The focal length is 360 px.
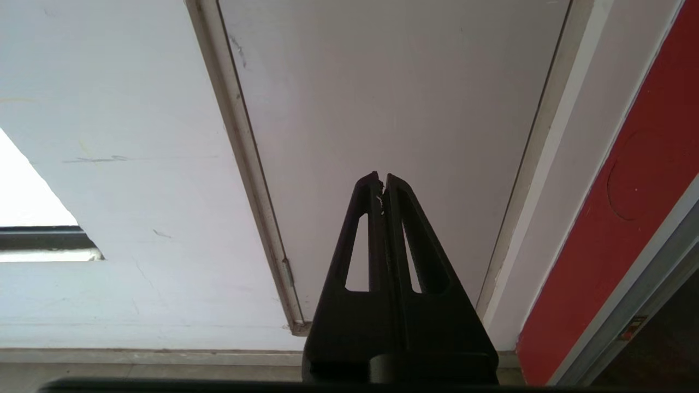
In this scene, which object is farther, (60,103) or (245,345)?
(245,345)

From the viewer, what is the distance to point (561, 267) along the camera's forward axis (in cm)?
75.4

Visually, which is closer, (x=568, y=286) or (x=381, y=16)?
(x=381, y=16)

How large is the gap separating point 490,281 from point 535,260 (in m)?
0.143

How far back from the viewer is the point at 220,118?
0.596 metres

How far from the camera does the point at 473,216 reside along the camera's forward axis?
758 millimetres

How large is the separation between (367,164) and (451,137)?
6.34 inches

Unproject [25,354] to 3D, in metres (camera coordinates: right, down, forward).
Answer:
(-1.085, 0.522, 1.183)

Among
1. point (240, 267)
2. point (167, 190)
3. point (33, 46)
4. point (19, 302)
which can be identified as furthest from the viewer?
point (19, 302)

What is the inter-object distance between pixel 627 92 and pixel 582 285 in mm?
363

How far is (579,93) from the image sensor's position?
54.3 centimetres

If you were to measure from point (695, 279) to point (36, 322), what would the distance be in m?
1.586

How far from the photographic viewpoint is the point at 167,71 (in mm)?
549

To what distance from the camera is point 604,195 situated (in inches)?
24.08

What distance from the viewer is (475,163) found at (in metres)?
0.672

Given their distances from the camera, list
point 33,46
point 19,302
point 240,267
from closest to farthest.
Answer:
point 33,46, point 240,267, point 19,302

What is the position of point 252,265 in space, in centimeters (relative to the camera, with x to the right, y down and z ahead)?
(-23.0, 15.6, 84.2)

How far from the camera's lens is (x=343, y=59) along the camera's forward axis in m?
0.556

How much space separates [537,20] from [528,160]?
251mm

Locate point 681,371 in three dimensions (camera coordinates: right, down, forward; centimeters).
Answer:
(70.0, 36.2, 73.8)

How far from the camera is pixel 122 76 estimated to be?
0.555 m

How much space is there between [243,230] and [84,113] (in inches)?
13.71

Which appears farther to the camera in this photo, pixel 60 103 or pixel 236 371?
pixel 236 371
